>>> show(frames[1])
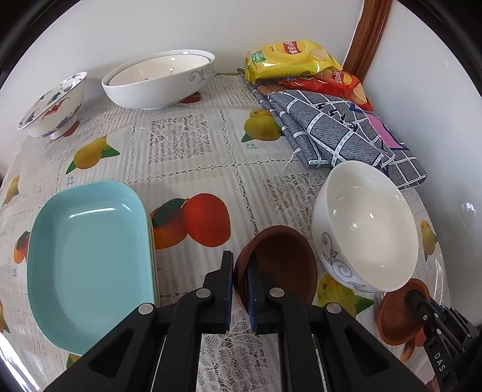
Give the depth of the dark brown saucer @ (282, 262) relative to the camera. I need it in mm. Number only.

133

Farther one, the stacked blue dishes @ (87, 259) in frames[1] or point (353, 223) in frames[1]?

point (353, 223) in frames[1]

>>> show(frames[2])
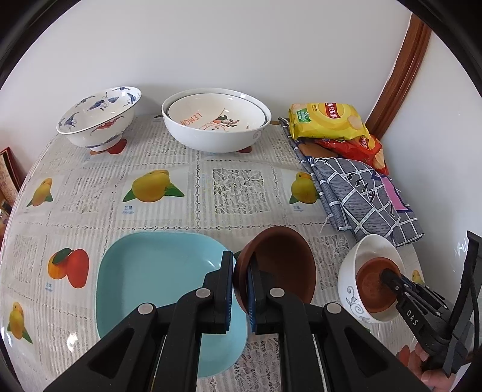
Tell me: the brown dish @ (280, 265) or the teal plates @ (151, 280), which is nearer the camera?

brown dish

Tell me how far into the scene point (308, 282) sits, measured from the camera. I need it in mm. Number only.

125

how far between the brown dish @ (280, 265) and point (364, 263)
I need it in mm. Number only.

164

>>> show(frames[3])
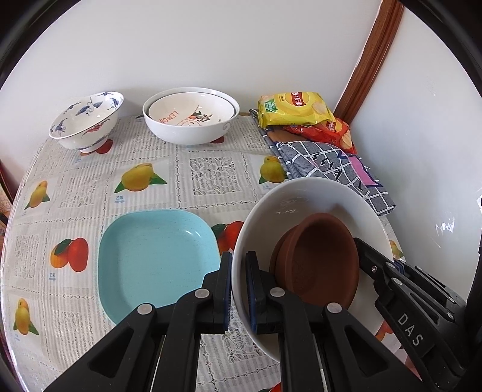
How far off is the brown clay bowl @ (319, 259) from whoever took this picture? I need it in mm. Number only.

123

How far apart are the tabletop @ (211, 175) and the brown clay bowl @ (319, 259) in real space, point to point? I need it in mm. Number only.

235

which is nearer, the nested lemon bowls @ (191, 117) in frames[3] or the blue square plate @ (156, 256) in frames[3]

blue square plate

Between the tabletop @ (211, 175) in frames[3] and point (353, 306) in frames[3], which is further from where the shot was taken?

tabletop @ (211, 175) in frames[3]

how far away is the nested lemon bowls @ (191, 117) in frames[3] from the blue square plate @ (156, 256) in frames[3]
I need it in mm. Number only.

316

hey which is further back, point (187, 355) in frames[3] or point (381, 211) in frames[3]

point (381, 211) in frames[3]

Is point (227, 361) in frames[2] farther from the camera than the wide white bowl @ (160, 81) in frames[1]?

No.

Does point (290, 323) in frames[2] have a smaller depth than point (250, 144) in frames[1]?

Yes.

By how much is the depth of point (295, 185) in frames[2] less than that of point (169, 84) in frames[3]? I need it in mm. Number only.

55

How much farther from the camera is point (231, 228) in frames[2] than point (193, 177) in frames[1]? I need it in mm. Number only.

50

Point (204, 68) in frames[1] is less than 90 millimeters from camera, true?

No.

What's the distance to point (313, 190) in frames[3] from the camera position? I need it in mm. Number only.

122

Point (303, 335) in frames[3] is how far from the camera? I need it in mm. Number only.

51

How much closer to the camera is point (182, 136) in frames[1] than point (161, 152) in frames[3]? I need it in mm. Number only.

104

